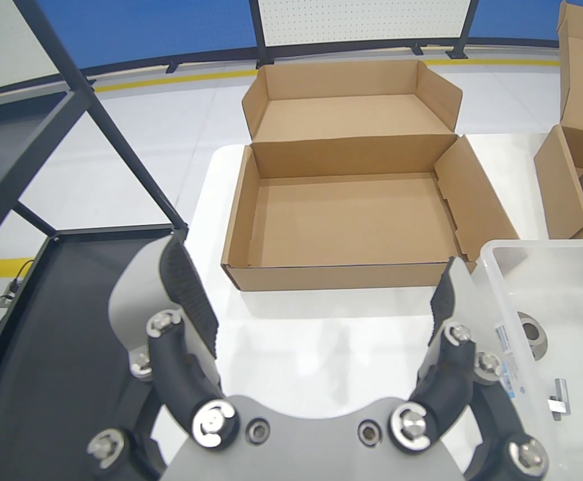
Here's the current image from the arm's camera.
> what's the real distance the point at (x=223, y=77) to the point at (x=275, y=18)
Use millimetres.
Roughly 412 millimetres in a straight line.
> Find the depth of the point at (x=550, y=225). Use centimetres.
34.1 centimetres.
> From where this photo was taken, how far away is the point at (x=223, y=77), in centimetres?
I'd estimate 150.2 centimetres.
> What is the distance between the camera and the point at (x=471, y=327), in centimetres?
It's 8.4 centimetres away.
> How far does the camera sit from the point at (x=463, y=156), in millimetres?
Maybe 354 millimetres.
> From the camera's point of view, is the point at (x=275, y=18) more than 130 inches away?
no
